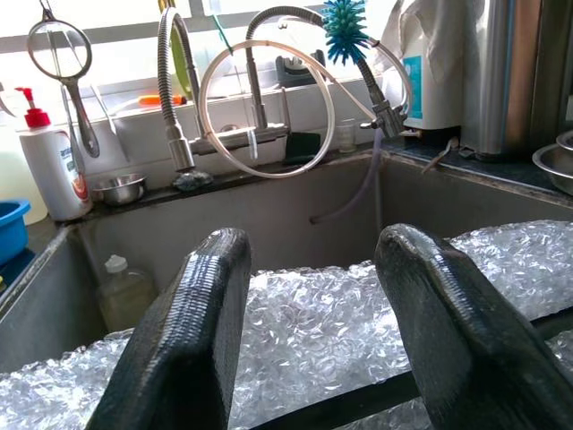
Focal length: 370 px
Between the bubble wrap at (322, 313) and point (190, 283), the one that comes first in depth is point (190, 283).
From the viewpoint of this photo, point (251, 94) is 24.7 in away.
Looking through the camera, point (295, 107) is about 25.8 in away.
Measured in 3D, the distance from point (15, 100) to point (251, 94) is 13.8 in.
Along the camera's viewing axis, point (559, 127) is 18.7 in out.
